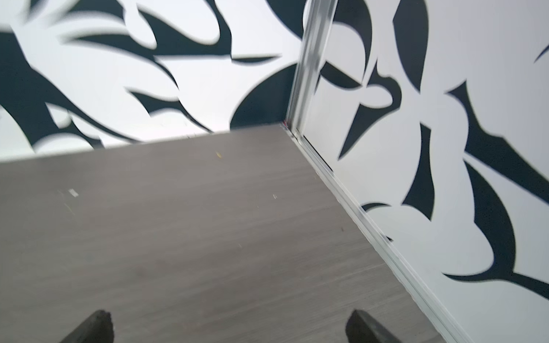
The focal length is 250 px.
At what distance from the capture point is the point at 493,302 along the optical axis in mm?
310

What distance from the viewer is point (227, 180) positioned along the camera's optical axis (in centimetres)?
40.4

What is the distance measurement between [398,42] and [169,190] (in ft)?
1.236

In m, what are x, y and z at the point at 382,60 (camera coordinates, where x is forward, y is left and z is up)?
(0.395, -0.149, 0.149)

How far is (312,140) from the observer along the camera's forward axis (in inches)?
22.44

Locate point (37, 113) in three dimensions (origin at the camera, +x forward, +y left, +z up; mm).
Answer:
(364, 409, 95)

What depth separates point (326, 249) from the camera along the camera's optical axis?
340mm

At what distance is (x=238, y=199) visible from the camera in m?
0.379

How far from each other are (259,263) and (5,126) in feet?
1.573

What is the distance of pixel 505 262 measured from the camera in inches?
11.72

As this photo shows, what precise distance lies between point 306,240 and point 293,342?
0.123 metres

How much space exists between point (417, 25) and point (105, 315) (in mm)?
413

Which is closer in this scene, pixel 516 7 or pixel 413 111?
pixel 516 7

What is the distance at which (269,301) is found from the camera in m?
0.274

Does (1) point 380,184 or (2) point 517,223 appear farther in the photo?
(1) point 380,184

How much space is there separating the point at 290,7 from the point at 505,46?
30.9 centimetres

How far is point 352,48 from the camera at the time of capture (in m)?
0.440

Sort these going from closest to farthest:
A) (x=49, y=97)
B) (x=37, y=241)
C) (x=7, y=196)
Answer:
1. (x=37, y=241)
2. (x=7, y=196)
3. (x=49, y=97)

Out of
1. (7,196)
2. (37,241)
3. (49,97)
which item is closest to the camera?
(37,241)

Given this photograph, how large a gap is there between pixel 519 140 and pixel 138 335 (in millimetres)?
407

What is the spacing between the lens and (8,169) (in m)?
0.341

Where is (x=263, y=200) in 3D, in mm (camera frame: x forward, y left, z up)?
(384, 21, -44)

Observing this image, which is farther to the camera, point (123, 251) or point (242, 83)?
point (242, 83)
